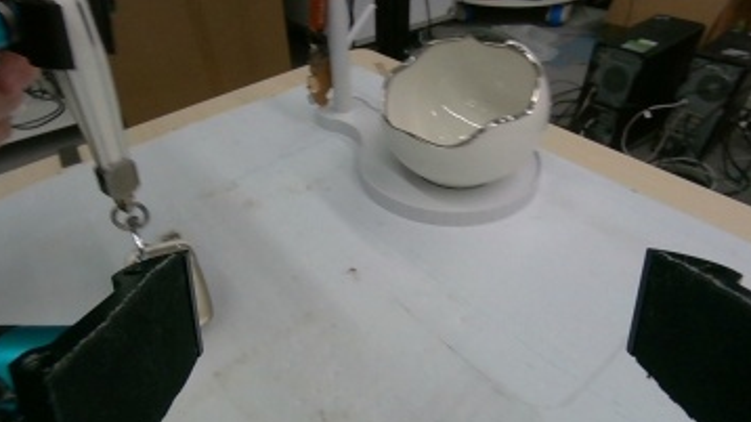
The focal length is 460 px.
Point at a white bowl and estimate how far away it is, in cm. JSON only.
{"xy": [468, 95], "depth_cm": 41.4}
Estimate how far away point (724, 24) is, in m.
1.920
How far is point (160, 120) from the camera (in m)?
0.569
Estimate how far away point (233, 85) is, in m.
1.853
